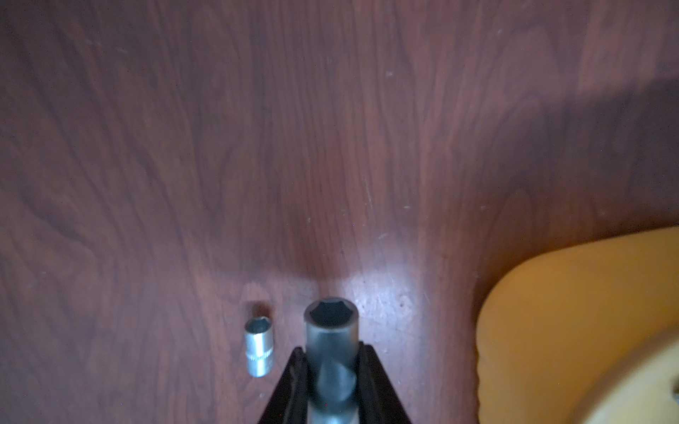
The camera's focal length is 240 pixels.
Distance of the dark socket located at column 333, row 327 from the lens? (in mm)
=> It's about 77 millimeters away.
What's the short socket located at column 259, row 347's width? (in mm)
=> 14 millimeters or so.
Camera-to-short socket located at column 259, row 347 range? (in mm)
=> About 120 millimeters.
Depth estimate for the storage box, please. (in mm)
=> It's 87 millimeters away.
